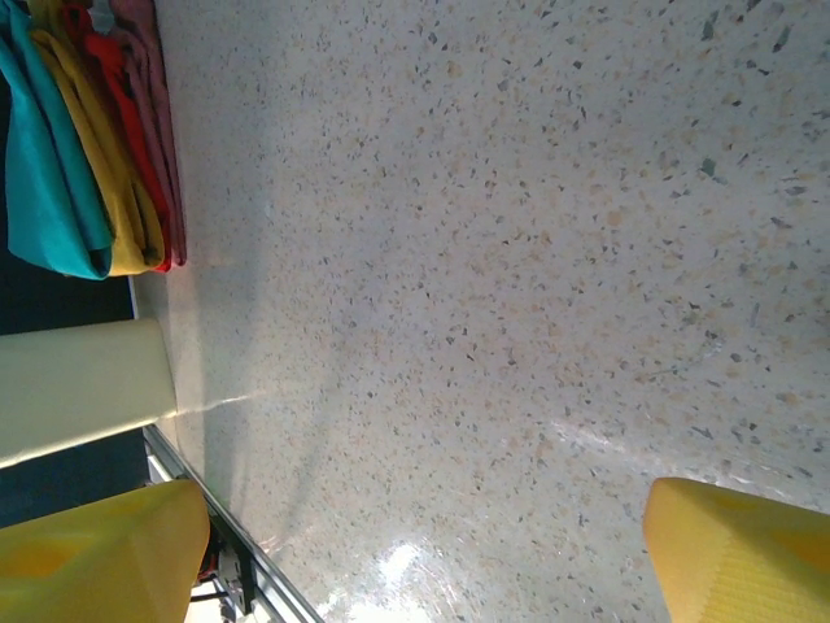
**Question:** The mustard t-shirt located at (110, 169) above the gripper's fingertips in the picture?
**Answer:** Yes.

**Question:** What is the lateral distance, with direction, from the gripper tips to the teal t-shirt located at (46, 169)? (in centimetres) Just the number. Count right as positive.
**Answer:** -28.5

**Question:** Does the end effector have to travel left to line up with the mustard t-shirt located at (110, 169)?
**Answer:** Yes.

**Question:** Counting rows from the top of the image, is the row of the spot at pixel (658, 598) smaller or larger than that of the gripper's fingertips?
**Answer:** Larger.

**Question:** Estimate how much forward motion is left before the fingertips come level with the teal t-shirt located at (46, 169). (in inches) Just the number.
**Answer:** 12.7

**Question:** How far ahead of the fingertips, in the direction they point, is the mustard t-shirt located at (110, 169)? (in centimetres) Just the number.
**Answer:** 34.6

